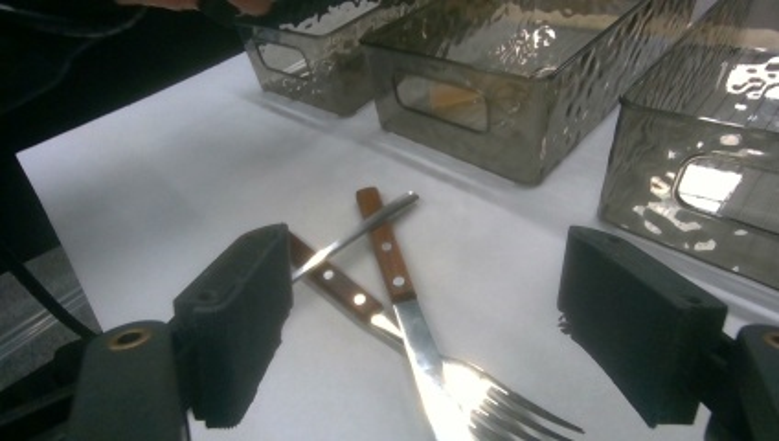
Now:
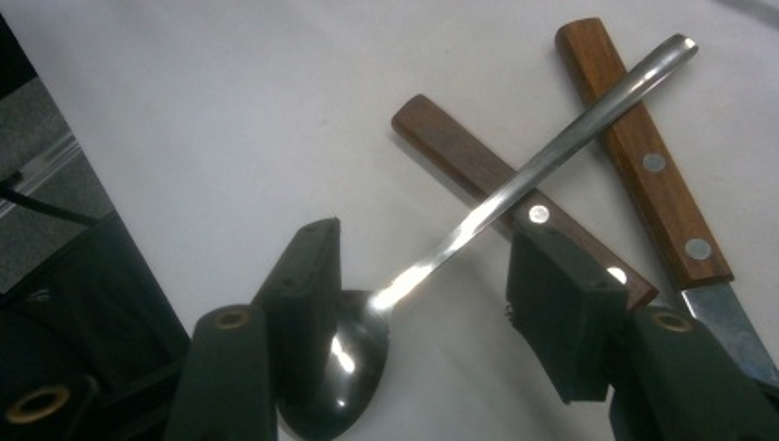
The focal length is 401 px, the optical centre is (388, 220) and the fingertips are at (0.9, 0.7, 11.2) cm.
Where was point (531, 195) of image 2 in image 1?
[327, 267]
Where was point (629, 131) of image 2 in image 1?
[378, 233]
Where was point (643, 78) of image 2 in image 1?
[390, 208]
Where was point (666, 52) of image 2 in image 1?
[402, 197]
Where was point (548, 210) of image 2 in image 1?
[333, 273]
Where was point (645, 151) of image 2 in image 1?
[383, 241]
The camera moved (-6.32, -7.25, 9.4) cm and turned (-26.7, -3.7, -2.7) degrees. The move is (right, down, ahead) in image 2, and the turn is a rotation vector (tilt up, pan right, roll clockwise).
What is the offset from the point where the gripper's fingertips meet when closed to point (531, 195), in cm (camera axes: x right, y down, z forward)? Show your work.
In image 1: (327, 267)
Lens distortion: small
Without the rotation = (327, 267) rotated by (26.7, 3.7, 2.7) degrees = (353, 72)
Shift in x = 353 - 531 = -178 px
Pixels from centre = 353 - 388 = -35 px
Depth = (focal length * move right - pixels from centre * move ahead) / shift = (401 * (-6.32) - (-35) * 9.4) / (-178) = (-2534.32 - (-329)) / (-178) = -2205.32 / (-178) = 12.4 cm
Right of the camera = (x - centre x) * depth / focal length = (531 - 388) * 12.4 / 401 = 4.4 cm
Down from the camera = (y - centre y) * depth / focal length = (195 - 220) * 12.4 / 401 = -0.8 cm
Offset = (right, down, depth) - fingertips = (4.4, -0.8, 12.4) - (0.9, 0.7, 11.2) = (3.5, -1.5, 1.2) cm
Between the fingers? no
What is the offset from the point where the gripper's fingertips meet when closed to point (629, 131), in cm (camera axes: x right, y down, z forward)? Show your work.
In image 1: (378, 233)
Lens distortion: small
Without the rotation = (378, 233) rotated by (26.7, 3.7, 2.7) degrees = (409, 34)
Shift in x = 409 - 629 = -220 px
Pixels from centre = 409 - 388 = 21 px
Depth = (focal length * move right - pixels from centre * move ahead) / shift = (401 * (-6.32) - 21 * 9.4) / (-220) = (-2534.32 - 197.4) / (-220) = -2731.72 / (-220) = 12.4 cm
Right of the camera = (x - centre x) * depth / focal length = (629 - 388) * 12.4 / 401 = 7.5 cm
Down from the camera = (y - centre y) * depth / focal length = (131 - 220) * 12.4 / 401 = -2.8 cm
Offset = (right, down, depth) - fingertips = (7.5, -2.8, 12.4) - (0.9, 0.7, 11.2) = (6.6, -3.5, 1.2) cm
Between the fingers? no
